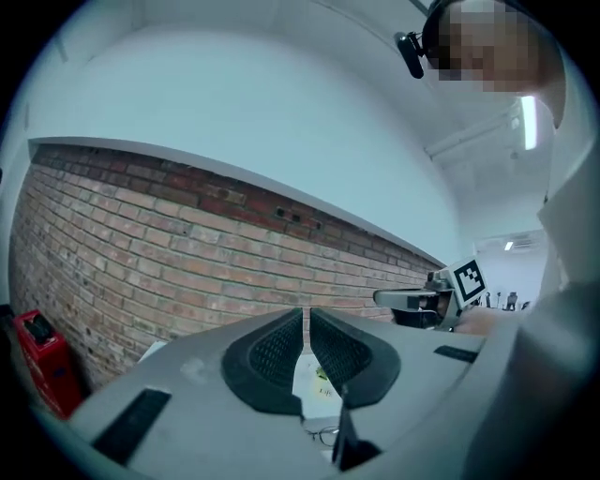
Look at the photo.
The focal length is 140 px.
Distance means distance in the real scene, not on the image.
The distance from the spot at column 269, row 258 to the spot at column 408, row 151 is 146.7 cm.
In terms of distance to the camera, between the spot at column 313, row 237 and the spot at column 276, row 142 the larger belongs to the spot at column 313, row 237.
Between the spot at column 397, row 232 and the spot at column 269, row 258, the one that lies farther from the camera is the spot at column 397, row 232.
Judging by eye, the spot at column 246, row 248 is 53.1 cm from the camera.
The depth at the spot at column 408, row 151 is 98.1 cm.
